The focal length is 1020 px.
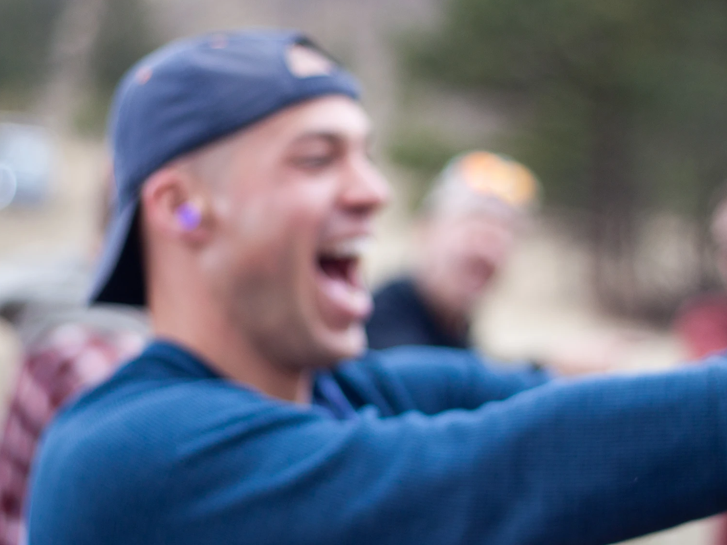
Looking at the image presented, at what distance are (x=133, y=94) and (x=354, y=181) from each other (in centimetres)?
32

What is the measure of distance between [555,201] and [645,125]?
324 centimetres

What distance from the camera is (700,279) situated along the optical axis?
25088 mm

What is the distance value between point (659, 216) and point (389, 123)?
67.6ft

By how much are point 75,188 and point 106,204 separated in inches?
1467

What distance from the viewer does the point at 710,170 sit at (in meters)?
22.4

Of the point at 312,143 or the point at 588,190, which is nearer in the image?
the point at 312,143

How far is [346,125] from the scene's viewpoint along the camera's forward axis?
1.35m

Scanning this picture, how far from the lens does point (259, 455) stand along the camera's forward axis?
1.06 metres

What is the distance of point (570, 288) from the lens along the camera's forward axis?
28691mm

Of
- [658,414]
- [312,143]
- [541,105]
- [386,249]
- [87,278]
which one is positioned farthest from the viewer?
[386,249]

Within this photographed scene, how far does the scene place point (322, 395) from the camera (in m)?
1.51

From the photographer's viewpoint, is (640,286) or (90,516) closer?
(90,516)

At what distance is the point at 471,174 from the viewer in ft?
11.5

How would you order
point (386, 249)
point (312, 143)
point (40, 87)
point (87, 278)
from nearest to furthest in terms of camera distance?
point (312, 143), point (87, 278), point (386, 249), point (40, 87)

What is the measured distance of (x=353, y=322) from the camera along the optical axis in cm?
138

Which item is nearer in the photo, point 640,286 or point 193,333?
point 193,333

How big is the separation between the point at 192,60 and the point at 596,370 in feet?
4.20

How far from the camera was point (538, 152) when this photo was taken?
75.9ft

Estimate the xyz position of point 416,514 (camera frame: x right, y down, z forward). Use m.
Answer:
(0.05, 0.24, 1.00)

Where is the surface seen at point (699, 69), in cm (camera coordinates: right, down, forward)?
(680, -411, 2028)

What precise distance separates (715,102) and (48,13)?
40623mm

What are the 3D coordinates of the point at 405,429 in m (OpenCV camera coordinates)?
(0.04, 0.16, 1.06)
